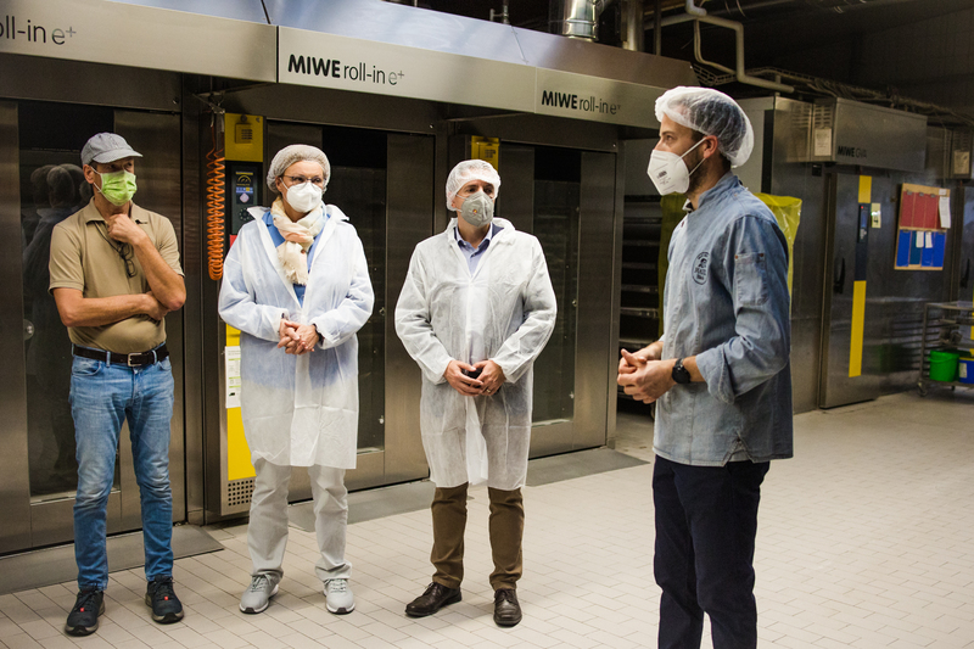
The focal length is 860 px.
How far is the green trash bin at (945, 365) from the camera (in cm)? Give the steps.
Edge pixels: (944, 350), (944, 381)
Real span ≈ 29.6 cm
Span in the image = 381 - 350 = 31 px
Distance = focal length · real span / span in the image = 860 · 29.6 / 31 = 821.2 cm
